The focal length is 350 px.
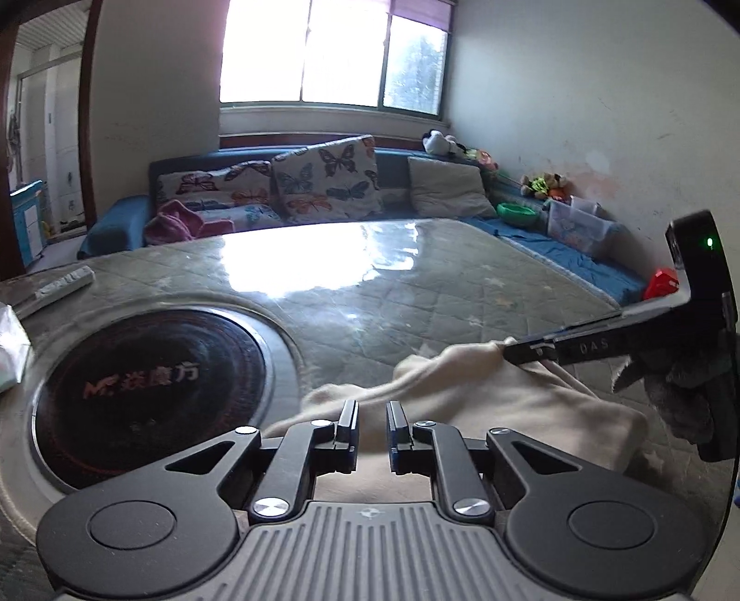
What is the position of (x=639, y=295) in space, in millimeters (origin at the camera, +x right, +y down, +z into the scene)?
(1370, -155, 1371)

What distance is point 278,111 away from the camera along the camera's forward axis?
211.7 centimetres

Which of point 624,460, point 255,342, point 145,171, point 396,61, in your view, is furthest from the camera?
point 396,61

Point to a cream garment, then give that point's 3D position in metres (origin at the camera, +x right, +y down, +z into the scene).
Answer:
[509, 407], at (0.092, 0.055, 0.215)

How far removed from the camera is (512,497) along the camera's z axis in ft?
0.227

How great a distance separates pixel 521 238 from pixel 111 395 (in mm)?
1944

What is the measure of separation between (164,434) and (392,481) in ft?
0.526

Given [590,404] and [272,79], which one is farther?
[272,79]

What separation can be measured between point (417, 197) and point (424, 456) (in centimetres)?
214.6

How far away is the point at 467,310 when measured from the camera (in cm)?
37.8

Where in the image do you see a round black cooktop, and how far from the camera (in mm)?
[153, 370], 248 mm

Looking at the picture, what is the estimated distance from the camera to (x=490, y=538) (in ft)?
0.168

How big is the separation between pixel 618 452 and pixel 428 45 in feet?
11.311

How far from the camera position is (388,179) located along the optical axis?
2006 millimetres

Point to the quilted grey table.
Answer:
(416, 287)

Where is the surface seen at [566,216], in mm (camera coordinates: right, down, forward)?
(1159, -653, 1747)

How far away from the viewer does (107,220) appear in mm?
980

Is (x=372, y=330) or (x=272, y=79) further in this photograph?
(x=272, y=79)

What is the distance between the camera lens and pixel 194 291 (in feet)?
1.179

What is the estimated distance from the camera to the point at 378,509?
0.060 metres
